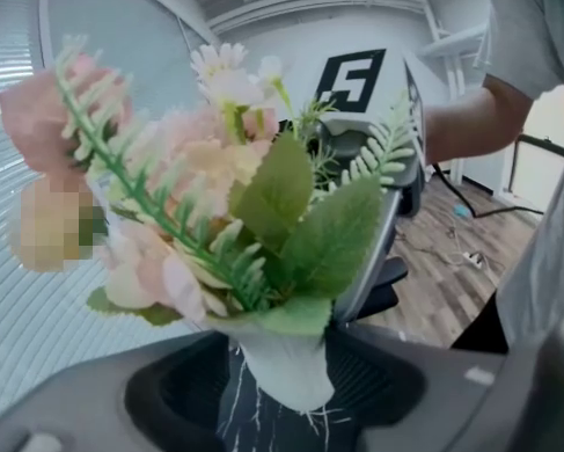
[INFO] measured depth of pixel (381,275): 0.470m.
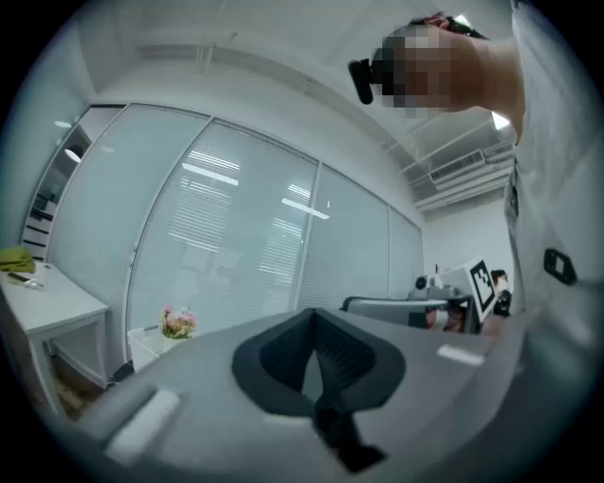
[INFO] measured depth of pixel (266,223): 0.997m.
